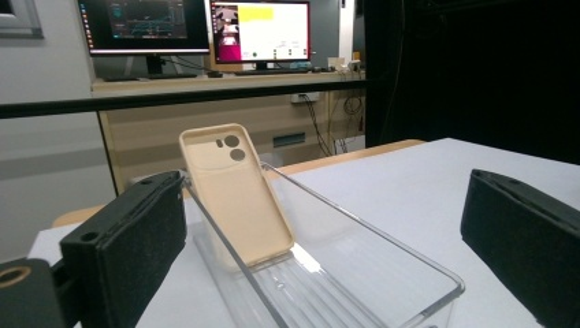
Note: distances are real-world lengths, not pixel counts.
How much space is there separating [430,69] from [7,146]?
191.7 cm

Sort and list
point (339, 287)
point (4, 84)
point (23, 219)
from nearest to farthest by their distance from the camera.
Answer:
point (339, 287) < point (4, 84) < point (23, 219)

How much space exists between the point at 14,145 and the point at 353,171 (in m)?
1.300

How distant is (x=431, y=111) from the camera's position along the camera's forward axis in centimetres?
164.7

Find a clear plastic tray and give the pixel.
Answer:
[382, 272]

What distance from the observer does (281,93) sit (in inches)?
50.39

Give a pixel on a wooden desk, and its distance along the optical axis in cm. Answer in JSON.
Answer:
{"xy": [226, 116], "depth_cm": 152.3}

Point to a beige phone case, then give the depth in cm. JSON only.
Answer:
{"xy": [235, 196], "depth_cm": 32.4}

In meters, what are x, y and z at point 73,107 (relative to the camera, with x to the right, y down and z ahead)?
(-0.692, -0.180, 0.934)

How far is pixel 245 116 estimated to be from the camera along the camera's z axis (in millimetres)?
1575

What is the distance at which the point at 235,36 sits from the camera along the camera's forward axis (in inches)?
70.11

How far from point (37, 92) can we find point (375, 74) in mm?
1493

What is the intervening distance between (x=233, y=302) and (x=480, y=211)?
207 millimetres

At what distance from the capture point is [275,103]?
163.3cm

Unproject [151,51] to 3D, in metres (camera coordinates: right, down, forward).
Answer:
(-0.765, -0.617, 1.614)

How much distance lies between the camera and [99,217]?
66 mm

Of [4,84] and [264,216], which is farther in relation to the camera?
[4,84]

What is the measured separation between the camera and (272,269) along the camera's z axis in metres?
0.278

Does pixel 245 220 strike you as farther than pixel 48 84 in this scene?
No

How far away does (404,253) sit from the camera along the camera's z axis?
0.188 meters
